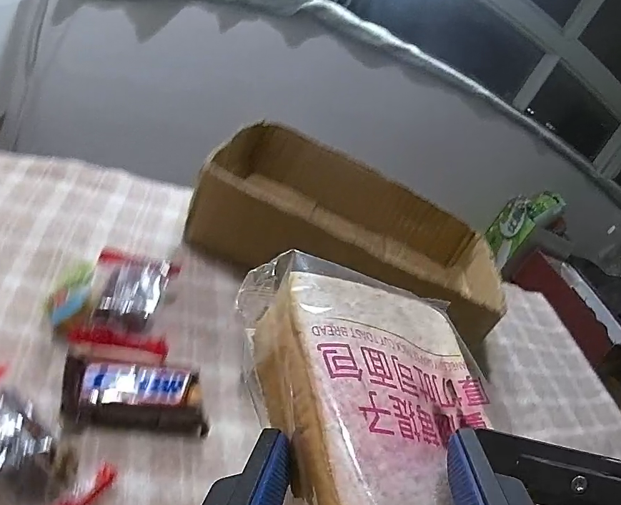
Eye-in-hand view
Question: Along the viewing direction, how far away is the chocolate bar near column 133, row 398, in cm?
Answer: Approximately 18.9cm.

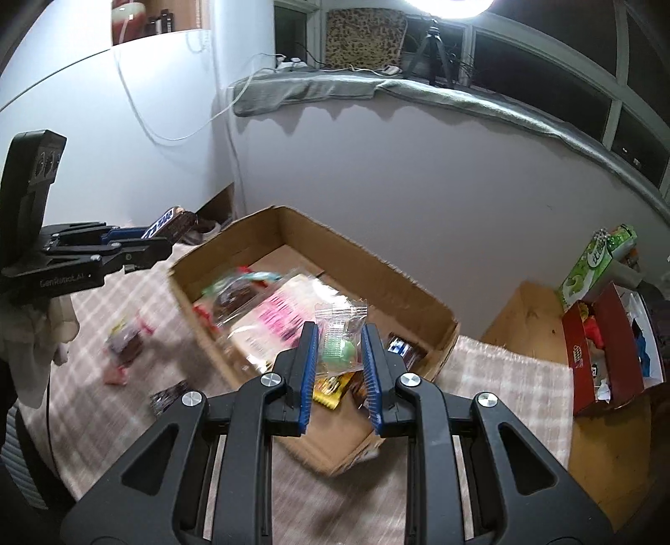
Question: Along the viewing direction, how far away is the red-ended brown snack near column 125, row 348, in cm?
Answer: Approximately 20.7cm.

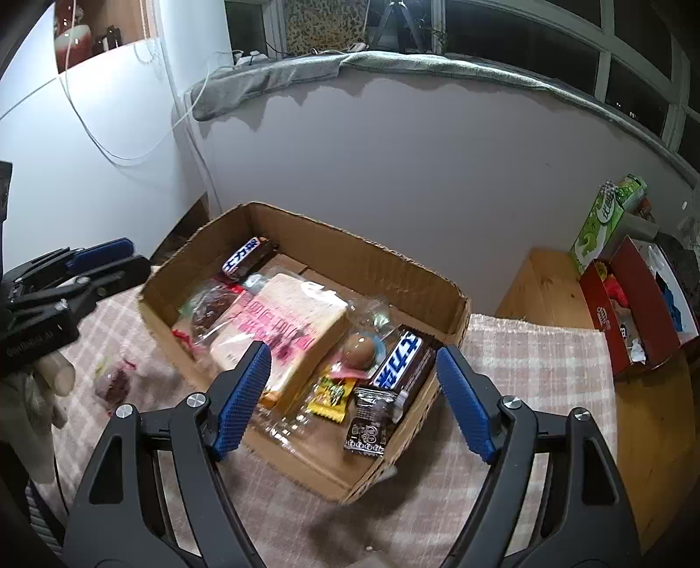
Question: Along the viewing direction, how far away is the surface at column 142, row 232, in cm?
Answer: Approximately 50.7cm.

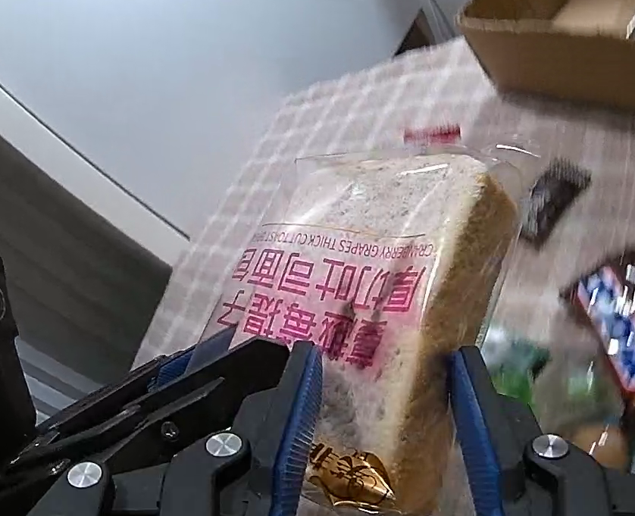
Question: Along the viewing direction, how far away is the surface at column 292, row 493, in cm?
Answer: Approximately 7.6cm.

